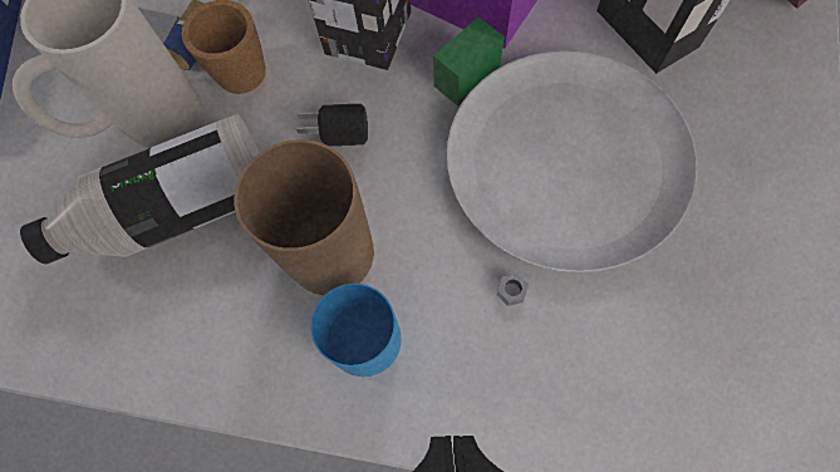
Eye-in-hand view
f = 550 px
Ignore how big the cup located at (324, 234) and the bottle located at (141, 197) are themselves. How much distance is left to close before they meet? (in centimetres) 2.0 cm.
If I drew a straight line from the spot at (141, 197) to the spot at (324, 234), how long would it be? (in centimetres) 12.3 cm.
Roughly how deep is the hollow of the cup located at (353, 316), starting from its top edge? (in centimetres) 4.7 cm.
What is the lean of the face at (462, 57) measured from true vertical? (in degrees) 90 degrees.
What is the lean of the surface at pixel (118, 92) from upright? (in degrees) 0 degrees.
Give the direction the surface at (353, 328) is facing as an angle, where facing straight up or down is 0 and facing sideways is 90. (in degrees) 0 degrees.
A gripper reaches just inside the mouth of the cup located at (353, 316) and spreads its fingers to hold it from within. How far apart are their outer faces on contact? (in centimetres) 5.0 cm.
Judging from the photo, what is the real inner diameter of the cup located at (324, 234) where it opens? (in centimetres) 6.5 cm.
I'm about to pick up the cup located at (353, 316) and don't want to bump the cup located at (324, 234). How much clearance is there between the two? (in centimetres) 1.0 cm.
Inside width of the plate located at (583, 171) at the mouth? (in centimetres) 18.1 cm.
